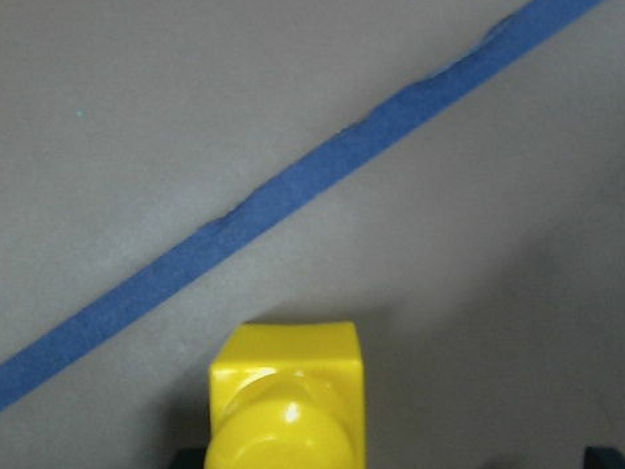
* **sensor-to-point at (549, 457) distance:** 16.0 cm.
* **camera range to the point at (371, 225):** 15.9 cm.
* **depth to the point at (596, 229):** 15.7 cm.
* **depth of the point at (486, 412):** 16.0 cm.
* **viewer distance to the point at (276, 49):** 15.7 cm.
* **the point at (443, 291) depth:** 15.9 cm.
